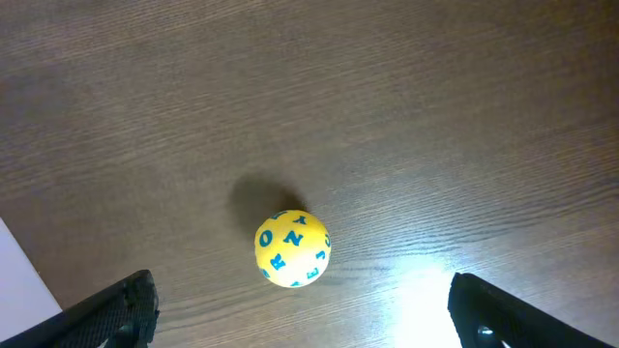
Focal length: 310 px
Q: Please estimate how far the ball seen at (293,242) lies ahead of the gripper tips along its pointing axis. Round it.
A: Looks like 13 centimetres.
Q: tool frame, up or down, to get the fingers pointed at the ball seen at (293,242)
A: Go down.
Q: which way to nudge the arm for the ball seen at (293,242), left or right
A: Left, as far as I can tell.
